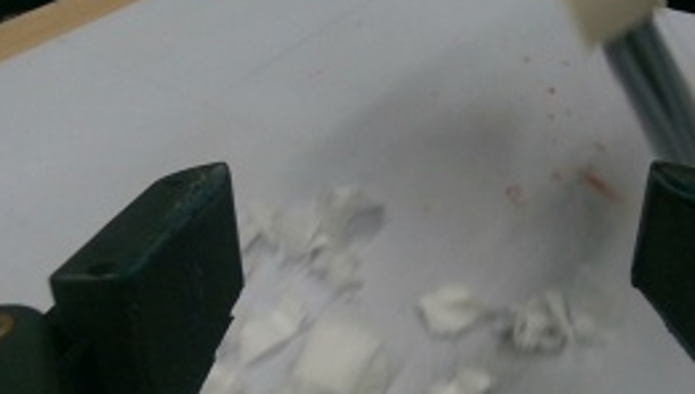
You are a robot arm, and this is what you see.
Give me the depth of point (46, 43). Measure in mm.

439

Next: depth of point (158, 91) minus depth of point (611, 390). Measure in mm.

176

Estimate the distance from the camera to point (347, 89). Measure in mm.

377

Find the distance between point (110, 304) and the camera. Measure in mm.

74

Distance of point (653, 350) from camera < 110 mm? (Y/N)

N

Taking depth into account, what's the distance between point (347, 89) and point (46, 43), in mm?

224

Taking 33 mm as the threshold, is point (139, 254) beyond it from the camera? (Y/N)

Y

